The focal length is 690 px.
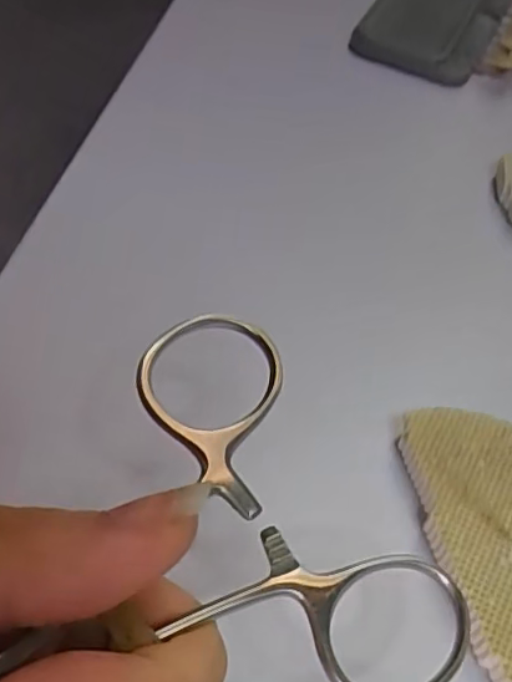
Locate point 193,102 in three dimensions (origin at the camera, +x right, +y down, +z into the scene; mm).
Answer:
(-29, -114, 346)

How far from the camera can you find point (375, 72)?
0.939 feet

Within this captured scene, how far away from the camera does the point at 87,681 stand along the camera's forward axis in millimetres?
89

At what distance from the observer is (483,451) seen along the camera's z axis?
0.163 m

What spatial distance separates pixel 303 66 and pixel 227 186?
81 mm

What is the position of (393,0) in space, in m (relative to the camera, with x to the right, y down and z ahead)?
(0.057, -0.140, 0.293)

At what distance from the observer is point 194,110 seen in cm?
34.7

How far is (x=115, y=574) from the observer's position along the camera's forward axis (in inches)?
3.65

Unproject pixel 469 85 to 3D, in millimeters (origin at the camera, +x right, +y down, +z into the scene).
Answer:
(85, -102, 280)

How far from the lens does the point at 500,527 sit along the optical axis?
15.2 centimetres

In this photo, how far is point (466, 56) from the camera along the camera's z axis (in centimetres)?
28.5

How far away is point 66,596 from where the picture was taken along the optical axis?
0.300ft

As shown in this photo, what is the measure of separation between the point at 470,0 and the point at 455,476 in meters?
0.233

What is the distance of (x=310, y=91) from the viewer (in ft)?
0.996
